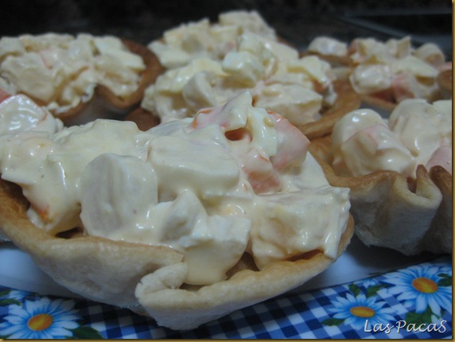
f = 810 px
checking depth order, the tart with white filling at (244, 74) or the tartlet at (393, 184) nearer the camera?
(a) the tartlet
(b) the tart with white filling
a
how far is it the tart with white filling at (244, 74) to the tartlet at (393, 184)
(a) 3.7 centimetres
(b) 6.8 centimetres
b
